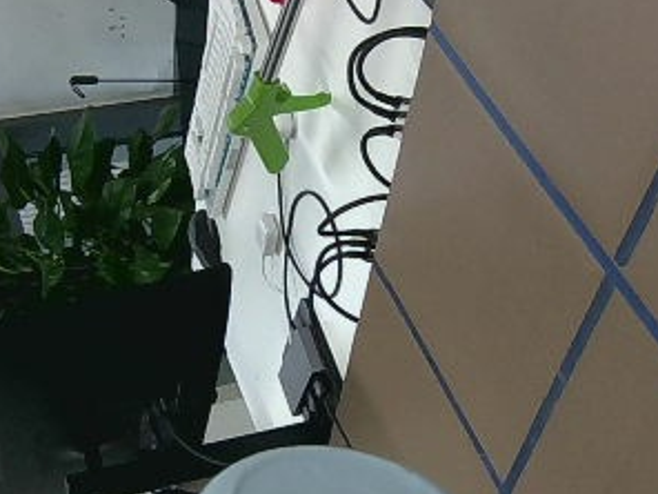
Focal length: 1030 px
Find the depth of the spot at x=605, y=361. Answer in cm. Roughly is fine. 60 cm.
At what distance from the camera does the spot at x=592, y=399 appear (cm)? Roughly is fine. 62 cm.
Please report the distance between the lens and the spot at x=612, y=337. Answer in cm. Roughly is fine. 59 cm.
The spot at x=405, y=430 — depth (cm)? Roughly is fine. 89 cm.
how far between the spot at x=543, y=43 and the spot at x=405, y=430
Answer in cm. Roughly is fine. 41 cm.
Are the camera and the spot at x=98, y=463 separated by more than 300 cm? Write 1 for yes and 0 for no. 0
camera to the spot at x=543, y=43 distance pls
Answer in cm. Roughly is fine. 60 cm.
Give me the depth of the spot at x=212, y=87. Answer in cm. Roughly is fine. 144 cm.
